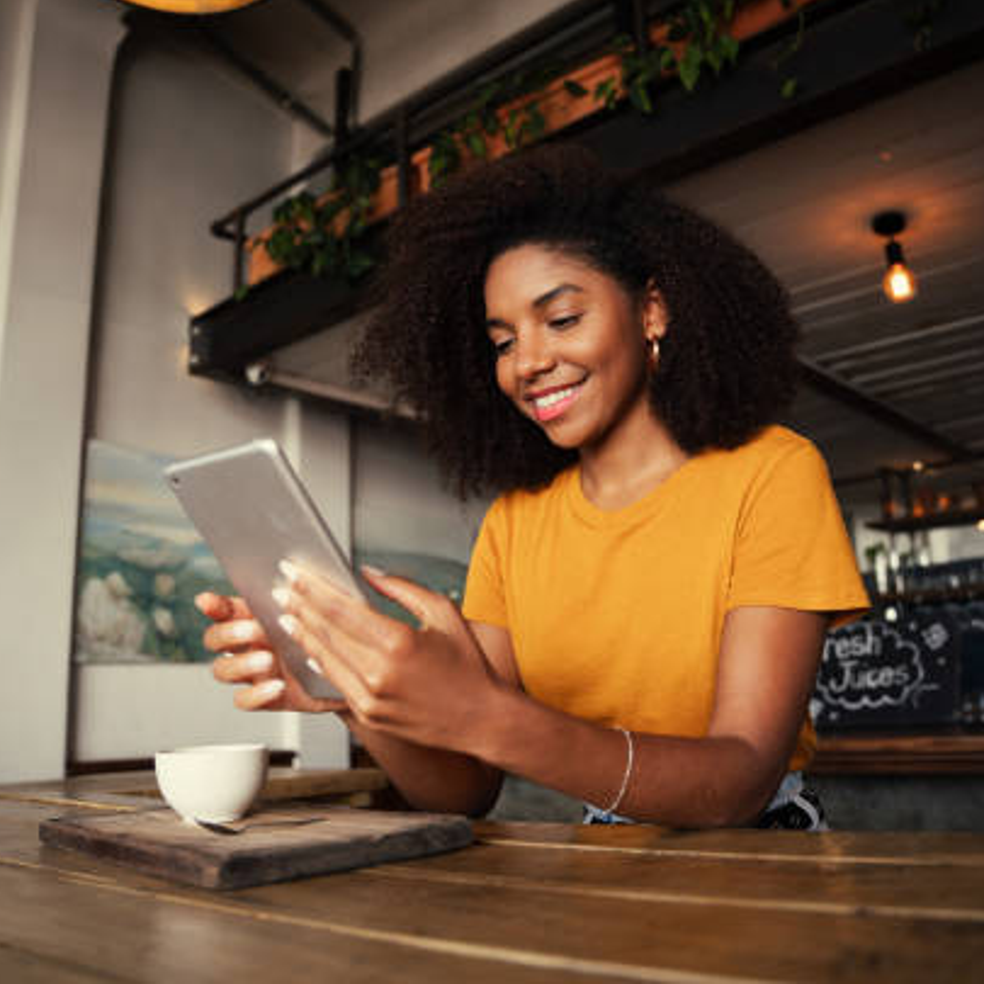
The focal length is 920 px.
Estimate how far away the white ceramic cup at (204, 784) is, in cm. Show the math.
Edges: (154, 771), (267, 771)
Actual size ~ 11.0 cm
Size in pixels = 267 - 154 = 113 px
Depth = focal length * actual size / size in pixels = 920 * 11.0 / 113 = 89.6 cm
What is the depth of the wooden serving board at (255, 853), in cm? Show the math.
Edges: (43, 842), (473, 842)
Actual size ~ 38.6 cm
Size in pixels = 473 - 43 = 430 px
Depth = focal length * actual size / size in pixels = 920 * 38.6 / 430 = 82.6 cm
